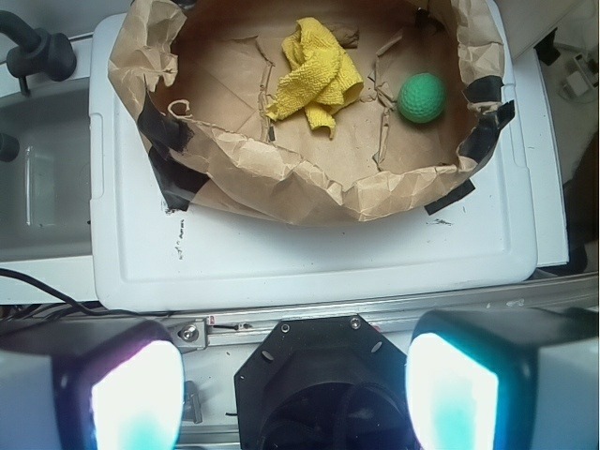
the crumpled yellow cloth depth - 24.7 centimetres
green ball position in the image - (422, 97)
